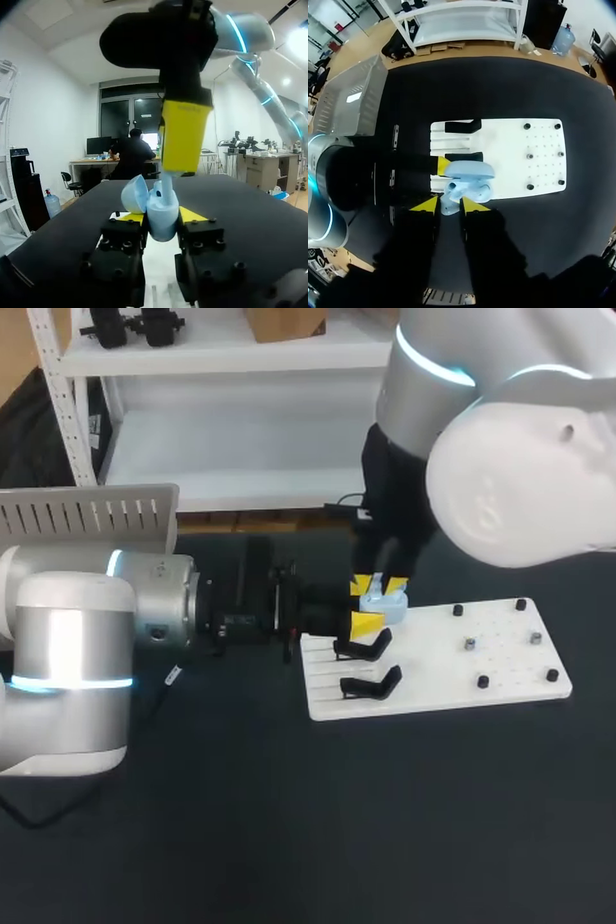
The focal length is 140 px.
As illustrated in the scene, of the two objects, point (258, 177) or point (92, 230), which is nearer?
point (92, 230)

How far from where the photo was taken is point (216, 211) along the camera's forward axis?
0.29m

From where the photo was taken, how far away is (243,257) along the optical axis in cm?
12.2

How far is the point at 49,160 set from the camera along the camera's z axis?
5.286ft

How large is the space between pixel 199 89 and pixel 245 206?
0.35m

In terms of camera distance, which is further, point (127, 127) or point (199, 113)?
point (127, 127)

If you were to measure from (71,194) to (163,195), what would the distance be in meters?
2.59

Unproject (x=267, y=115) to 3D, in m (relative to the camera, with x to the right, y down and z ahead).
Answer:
(2.860, -1.006, 2.438)

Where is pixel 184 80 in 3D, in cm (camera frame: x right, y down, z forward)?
(1.6, -4.0, 6.4)

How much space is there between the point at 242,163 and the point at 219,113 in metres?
1.39

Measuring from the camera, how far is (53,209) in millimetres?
1204

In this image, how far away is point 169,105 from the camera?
64 mm

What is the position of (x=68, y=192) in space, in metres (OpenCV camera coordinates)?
(-1.544, 0.667, 1.998)

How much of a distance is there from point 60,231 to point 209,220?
0.31 meters

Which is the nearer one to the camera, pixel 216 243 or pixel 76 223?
pixel 216 243

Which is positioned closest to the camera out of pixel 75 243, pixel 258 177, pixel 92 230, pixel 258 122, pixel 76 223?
pixel 75 243

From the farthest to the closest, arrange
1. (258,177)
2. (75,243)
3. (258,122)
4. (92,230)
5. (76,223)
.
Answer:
(258,122)
(258,177)
(76,223)
(92,230)
(75,243)

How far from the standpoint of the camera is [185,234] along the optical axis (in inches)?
2.69

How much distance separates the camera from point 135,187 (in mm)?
104

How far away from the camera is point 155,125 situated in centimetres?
291.0

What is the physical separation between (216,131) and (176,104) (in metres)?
2.99

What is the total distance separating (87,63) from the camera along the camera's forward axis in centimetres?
185.9

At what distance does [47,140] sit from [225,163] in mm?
3187
